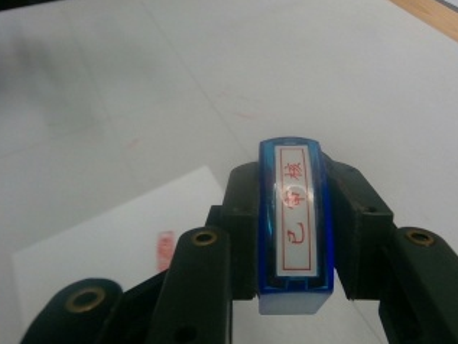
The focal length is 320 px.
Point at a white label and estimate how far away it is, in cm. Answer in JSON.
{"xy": [295, 213], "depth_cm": 8.7}
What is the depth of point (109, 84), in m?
0.321
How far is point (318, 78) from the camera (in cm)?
33.1
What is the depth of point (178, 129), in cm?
28.5
